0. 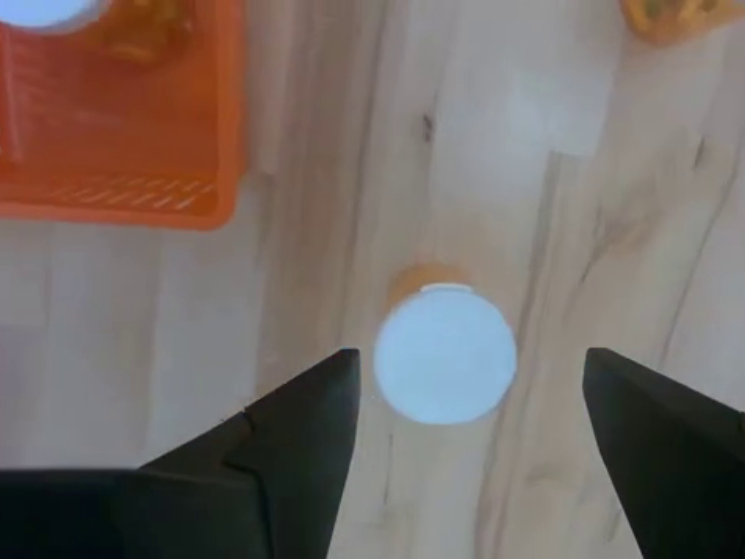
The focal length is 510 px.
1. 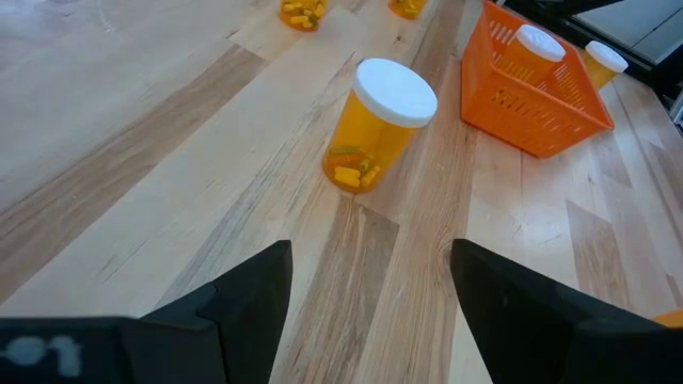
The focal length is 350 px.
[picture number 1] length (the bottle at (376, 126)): 0.077 m.
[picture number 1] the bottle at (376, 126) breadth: 0.039 m.
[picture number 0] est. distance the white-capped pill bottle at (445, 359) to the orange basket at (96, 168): 0.161 m.
